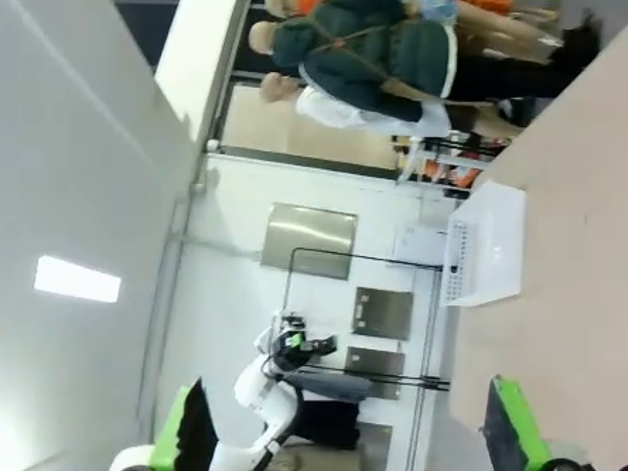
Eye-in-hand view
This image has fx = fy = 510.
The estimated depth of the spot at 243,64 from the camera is 467 centimetres.
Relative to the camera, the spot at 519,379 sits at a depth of 79 centimetres.
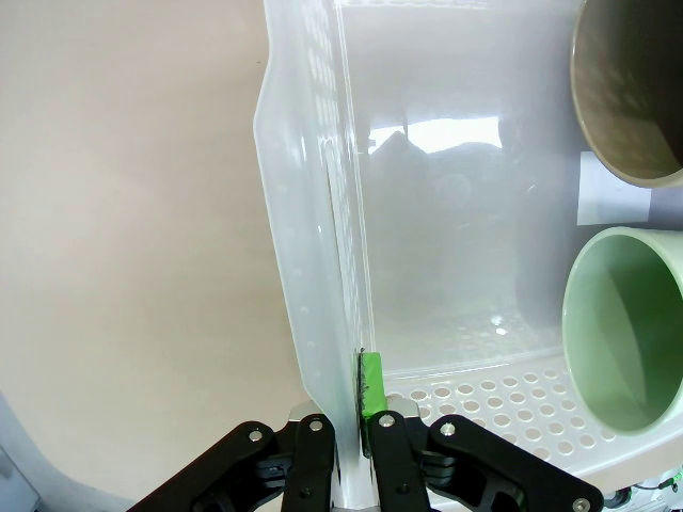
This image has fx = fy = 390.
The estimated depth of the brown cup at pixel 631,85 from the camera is 15 centimetres.
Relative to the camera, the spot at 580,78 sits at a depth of 15 centimetres.
